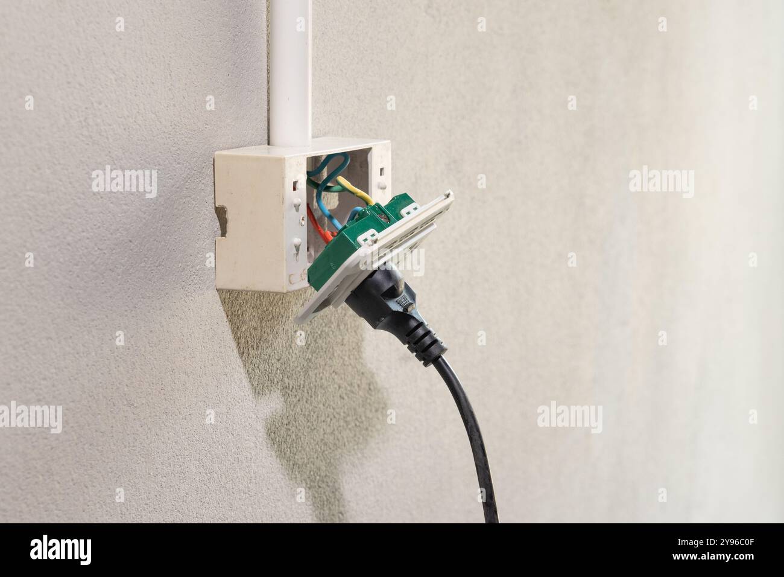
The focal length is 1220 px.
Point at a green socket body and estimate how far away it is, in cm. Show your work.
Location: (351, 235)
Edge pixels: (307, 279), (406, 194)
Span in the image = √((406 − 307)² + (279 − 194)²) = 130 px
Physical span ≈ 6.8 cm
Distance = focal length × physical span / span in the image = 1220 × 6.8 / 130 = 63.8 cm
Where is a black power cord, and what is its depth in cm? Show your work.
Location: (428, 349)
Edge pixels: (374, 271), (496, 521)
Span in the image = √((496 − 374)² + (521 − 271)²) = 278 px
Physical span ≈ 15.4 cm
Distance = focal length × physical span / span in the image = 1220 × 15.4 / 278 = 67.6 cm
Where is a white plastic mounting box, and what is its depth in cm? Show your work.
Location: (282, 209)
Edge pixels: (214, 264), (376, 140)
Span in the image = √((376 − 214)² + (264 − 140)²) = 204 px
Physical span ≈ 10.8 cm
Distance = focal length × physical span / span in the image = 1220 × 10.8 / 204 = 64.6 cm
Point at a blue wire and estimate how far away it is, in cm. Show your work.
Location: (327, 182)
Edge pixels: (331, 154), (335, 229)
Span in the image = √((335 − 331)² + (229 − 154)²) = 75 px
Physical span ≈ 4.3 cm
Distance = focal length × physical span / span in the image = 1220 × 4.3 / 75 = 69.9 cm
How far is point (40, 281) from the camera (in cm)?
56.2
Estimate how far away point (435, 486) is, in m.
0.90
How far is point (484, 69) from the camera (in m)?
0.91
